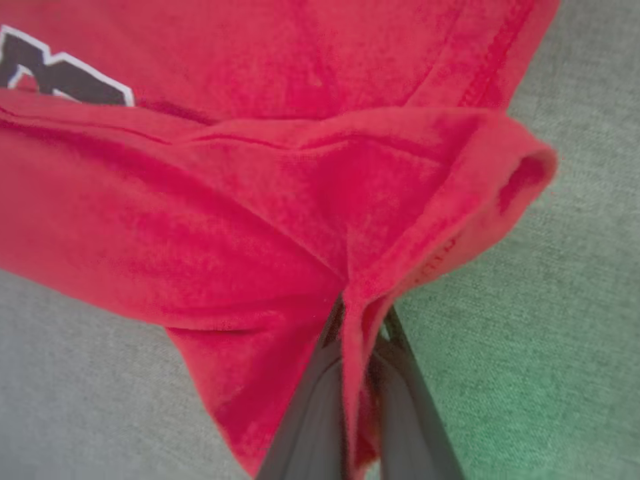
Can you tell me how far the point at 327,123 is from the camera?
0.327ft

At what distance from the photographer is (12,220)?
0.482 feet

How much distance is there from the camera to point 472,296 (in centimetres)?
9.3

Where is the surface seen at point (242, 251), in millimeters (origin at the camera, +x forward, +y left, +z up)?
(115, 25, -4)

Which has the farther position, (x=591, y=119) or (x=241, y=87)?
(x=241, y=87)

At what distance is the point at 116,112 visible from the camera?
12.8 centimetres

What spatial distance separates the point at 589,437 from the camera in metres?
0.09

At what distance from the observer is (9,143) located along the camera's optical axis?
0.14m

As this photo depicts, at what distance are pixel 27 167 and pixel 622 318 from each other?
0.22 meters

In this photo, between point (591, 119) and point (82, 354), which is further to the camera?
point (82, 354)

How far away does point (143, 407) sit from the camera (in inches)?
5.05

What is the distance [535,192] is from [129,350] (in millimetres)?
147

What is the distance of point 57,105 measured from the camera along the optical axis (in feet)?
0.45

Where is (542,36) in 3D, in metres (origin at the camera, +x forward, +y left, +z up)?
(0.085, -0.063, 0.058)

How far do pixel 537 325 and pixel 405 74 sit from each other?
8.3 centimetres

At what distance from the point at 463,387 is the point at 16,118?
19.4 cm

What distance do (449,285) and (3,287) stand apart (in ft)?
0.60

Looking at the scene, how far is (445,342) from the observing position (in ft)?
0.31

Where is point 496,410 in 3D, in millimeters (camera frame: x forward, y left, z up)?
(92, -52, -50)

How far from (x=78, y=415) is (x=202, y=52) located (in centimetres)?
14.7

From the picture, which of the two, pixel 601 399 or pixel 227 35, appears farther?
pixel 227 35
